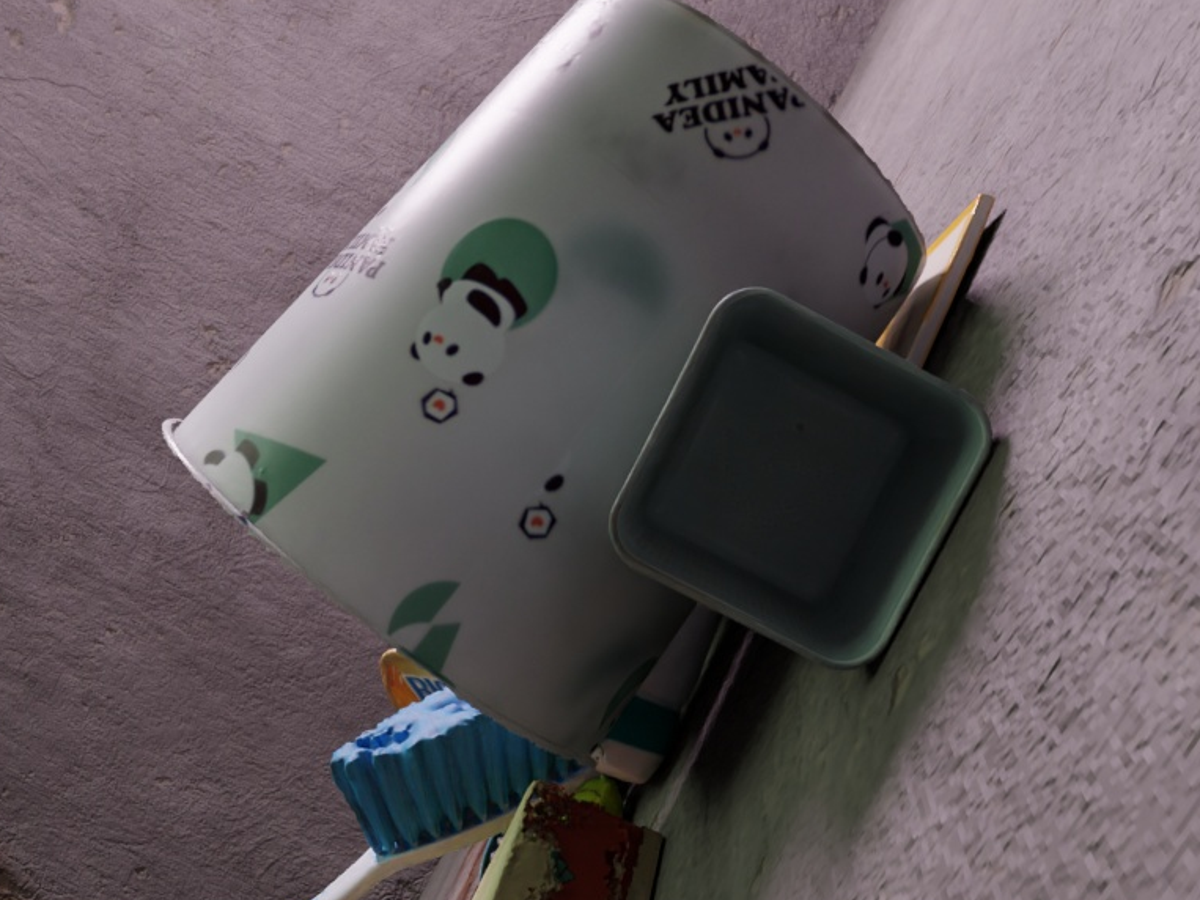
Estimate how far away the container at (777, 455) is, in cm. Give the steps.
Edges: (663, 406), (941, 549)
True span ≈ 10.2 cm
Span in the image = √((941 - 663)² + (549 - 406)²) = 313 px
Focal length ≈ 1440 px
Distance from the camera = focal length × true span / span in the image = 1440 × 10.2 / 313 = 46.9 cm
